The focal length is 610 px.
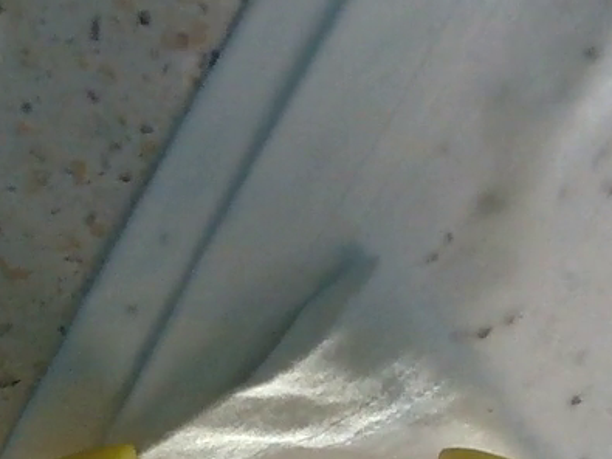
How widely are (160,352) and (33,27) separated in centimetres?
5.0

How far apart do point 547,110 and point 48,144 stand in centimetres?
7.6

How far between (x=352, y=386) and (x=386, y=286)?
0.066 ft

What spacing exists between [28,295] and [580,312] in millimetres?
98

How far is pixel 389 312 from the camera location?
0.104 m

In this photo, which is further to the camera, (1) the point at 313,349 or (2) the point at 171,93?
(1) the point at 313,349

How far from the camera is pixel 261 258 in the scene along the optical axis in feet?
0.306

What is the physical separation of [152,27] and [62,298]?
0.132 ft

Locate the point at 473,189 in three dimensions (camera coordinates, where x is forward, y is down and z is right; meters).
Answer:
(0.100, -0.006, 0.027)

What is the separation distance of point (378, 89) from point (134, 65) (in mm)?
35

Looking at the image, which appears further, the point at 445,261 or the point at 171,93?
the point at 445,261

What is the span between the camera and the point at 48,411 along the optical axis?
92 millimetres

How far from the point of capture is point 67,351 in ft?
0.292

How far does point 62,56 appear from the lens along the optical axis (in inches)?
2.96

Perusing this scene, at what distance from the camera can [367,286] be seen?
0.101 meters

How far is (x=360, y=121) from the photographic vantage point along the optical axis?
90mm

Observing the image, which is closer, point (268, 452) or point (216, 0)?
point (216, 0)

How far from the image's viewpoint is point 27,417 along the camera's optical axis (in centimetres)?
9.1

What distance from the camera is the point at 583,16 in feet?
0.309

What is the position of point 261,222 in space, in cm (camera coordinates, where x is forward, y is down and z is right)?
(9.1, -0.1, -0.7)

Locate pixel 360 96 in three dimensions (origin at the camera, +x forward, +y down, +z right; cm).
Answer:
(8.9, -1.9, 0.8)
